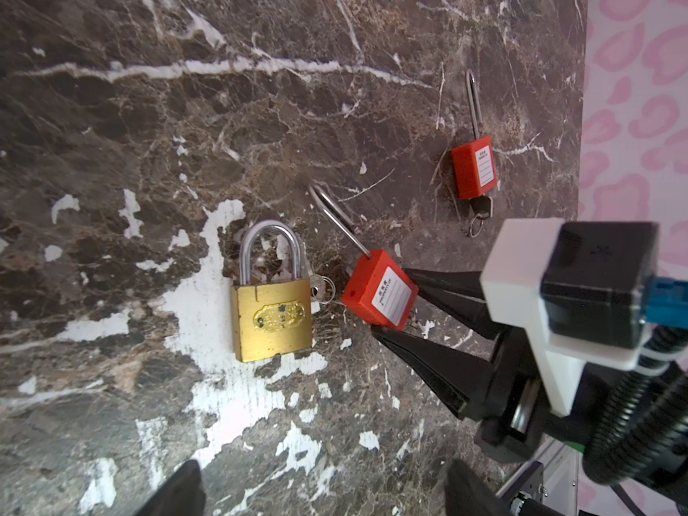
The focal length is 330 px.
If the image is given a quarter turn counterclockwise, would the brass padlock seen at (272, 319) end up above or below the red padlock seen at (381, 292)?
Below.
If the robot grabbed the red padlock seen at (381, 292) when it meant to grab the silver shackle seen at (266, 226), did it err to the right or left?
Right.
